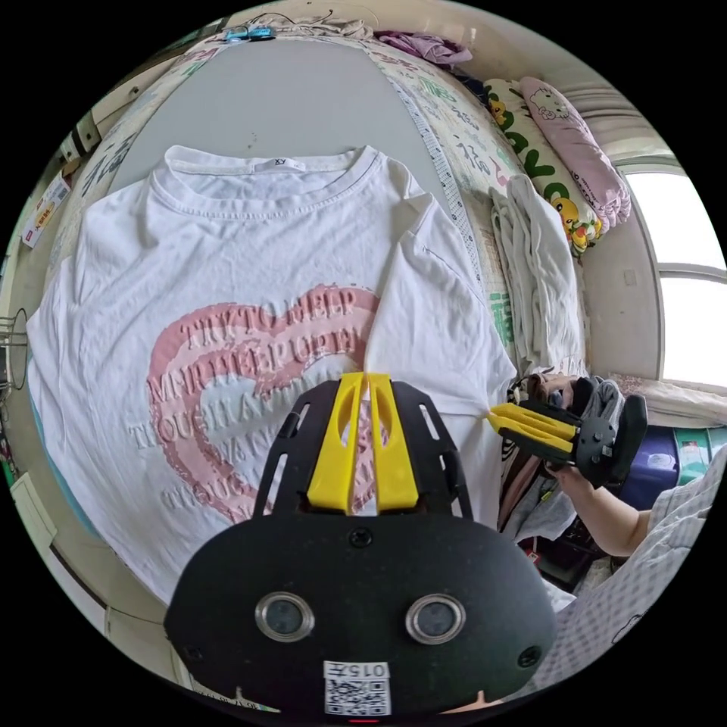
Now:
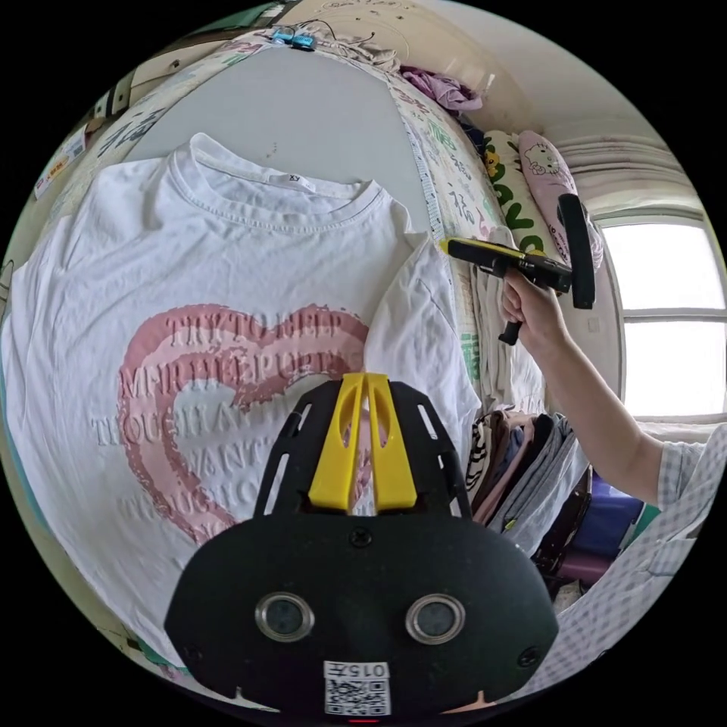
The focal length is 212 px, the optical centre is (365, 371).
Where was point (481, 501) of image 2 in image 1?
[516, 473]
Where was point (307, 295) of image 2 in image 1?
[312, 276]
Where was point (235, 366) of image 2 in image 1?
[251, 357]
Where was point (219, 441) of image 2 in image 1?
[245, 429]
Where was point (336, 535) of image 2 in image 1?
on the gripper
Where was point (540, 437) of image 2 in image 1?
[579, 403]
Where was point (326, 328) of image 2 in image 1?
[337, 306]
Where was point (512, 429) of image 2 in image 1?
[550, 394]
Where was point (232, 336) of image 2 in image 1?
[244, 330]
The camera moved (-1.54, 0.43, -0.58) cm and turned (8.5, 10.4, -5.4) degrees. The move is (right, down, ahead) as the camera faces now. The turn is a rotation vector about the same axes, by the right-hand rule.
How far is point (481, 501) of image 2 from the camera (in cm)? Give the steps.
Same point in image 1: (516, 473)
Lens distortion: too large to triangulate
Depth ≈ 31.0 cm
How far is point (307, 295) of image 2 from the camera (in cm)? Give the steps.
Same point in image 1: (312, 276)
Lens distortion: small
With the camera's turn undone = (312, 276) rotated by (-8.5, -10.4, 5.4) degrees = (281, 301)
Parallax in x = 281 − 307 = -26 px
Pixels from centre = 281 − 365 = -84 px
Depth = (focal length × move right − pixels from centre × move ahead) / parallax = (212 × (-1.54) − (-84) × (-0.58)) / (-26) = (-326.48 − 48.72) / (-26) = -375.2 / (-26) = 14.4 cm
